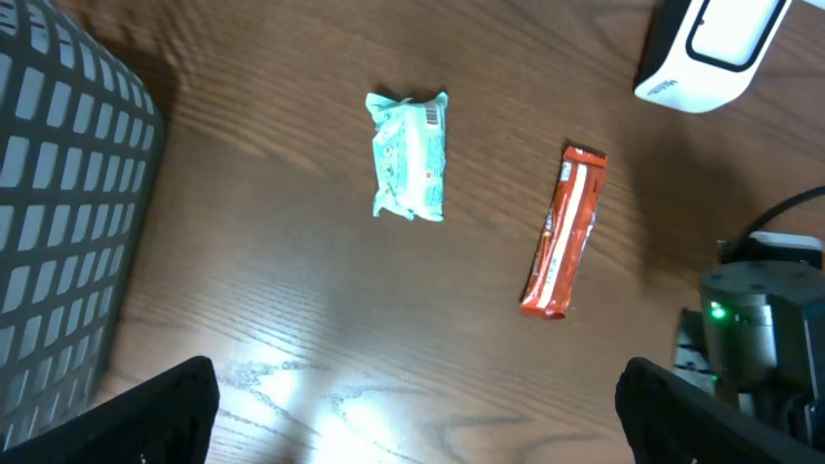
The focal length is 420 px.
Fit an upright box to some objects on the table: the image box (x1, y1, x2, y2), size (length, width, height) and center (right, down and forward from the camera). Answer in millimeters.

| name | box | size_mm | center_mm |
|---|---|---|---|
| light blue packet | [366, 92, 449, 222] | [118, 73, 40] | [-4, -71, 405] |

